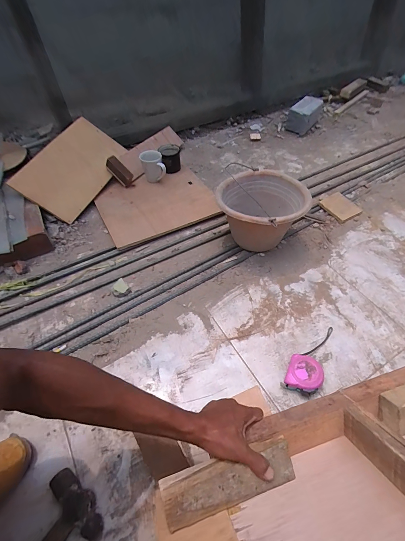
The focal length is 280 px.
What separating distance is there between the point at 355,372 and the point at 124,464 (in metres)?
0.542

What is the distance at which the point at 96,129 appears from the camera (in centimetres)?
112.8

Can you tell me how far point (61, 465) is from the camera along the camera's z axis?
21.17 inches

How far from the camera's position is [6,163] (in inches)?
43.94

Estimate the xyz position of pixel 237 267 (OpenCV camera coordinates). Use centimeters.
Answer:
(10.6, -0.9, 84.4)

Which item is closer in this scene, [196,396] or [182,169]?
[196,396]

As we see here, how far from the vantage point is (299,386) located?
1.912ft

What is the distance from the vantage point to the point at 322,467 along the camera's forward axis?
1.318 ft

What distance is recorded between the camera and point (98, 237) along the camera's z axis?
0.955 metres

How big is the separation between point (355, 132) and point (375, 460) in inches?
59.26

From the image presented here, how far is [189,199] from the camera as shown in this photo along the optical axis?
1.040m

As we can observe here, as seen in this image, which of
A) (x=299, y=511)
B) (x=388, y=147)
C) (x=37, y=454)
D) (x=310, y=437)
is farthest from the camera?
(x=388, y=147)

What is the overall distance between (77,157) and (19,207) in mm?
308

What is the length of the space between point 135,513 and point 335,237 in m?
0.898

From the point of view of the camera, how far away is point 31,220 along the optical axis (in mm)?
909

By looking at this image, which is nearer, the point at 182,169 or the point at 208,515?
the point at 208,515

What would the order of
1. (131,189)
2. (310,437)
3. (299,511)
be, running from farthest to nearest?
(131,189)
(310,437)
(299,511)

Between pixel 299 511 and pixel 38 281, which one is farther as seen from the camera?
pixel 38 281

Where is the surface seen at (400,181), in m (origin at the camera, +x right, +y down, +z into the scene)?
(0.805, -0.359, 1.125)

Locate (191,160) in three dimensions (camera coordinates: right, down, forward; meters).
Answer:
(-0.049, -0.501, 1.273)

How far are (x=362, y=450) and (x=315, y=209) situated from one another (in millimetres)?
791

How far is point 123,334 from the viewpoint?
0.707 metres

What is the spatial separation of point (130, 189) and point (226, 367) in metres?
0.794
